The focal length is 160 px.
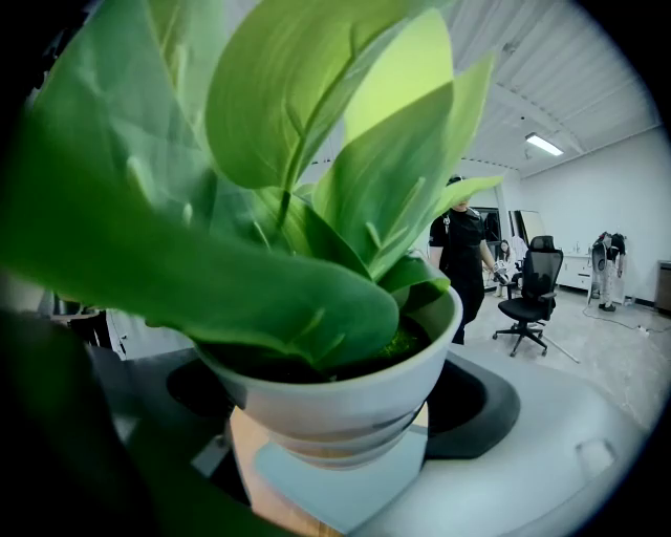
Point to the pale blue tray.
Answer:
[337, 481]

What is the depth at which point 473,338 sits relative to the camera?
1478mm

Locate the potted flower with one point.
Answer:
(347, 387)
